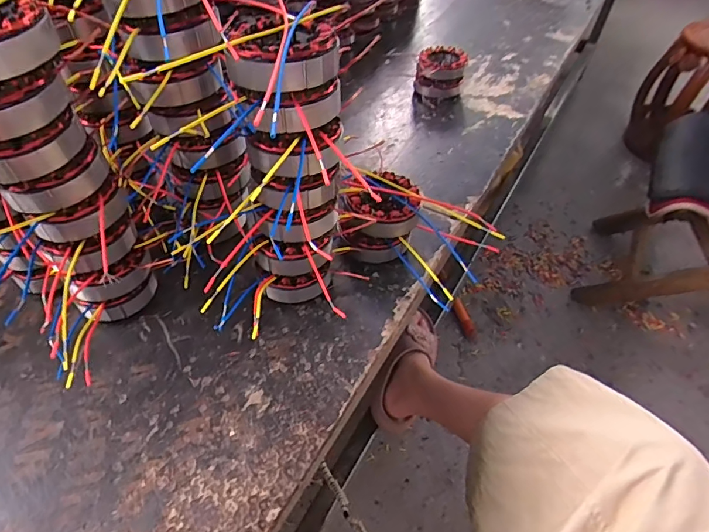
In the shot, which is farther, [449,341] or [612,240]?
[612,240]

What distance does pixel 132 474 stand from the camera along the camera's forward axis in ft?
1.183

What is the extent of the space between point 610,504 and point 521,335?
69.8 centimetres

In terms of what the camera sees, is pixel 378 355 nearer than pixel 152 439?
No

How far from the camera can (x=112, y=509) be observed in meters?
0.342

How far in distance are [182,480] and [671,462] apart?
0.446 metres

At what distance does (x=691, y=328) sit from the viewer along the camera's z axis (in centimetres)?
113.7

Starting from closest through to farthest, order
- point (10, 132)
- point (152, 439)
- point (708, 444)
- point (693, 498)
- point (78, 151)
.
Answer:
1. point (10, 132)
2. point (78, 151)
3. point (152, 439)
4. point (693, 498)
5. point (708, 444)

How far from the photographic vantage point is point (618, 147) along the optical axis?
62.62 inches

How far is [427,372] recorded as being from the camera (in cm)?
75.7

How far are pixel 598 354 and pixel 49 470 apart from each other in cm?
109.1

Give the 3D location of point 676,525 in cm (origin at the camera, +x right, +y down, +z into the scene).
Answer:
(27.8, 22.6, 41.4)

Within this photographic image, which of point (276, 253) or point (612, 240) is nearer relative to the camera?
point (276, 253)

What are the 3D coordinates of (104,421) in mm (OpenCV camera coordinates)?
(-232, 144, 389)

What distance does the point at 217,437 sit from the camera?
38.6 centimetres

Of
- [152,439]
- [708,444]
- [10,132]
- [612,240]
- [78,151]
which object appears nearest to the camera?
[10,132]

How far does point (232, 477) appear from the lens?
0.365 metres

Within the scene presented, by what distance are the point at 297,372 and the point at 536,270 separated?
976mm

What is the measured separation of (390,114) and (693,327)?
3.013 feet

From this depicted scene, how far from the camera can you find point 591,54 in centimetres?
189.2

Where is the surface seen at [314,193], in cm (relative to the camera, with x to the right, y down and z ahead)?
(-3.7, -6.6, 40.1)

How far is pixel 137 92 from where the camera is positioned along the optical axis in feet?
1.255

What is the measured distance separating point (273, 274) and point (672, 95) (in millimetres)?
1705
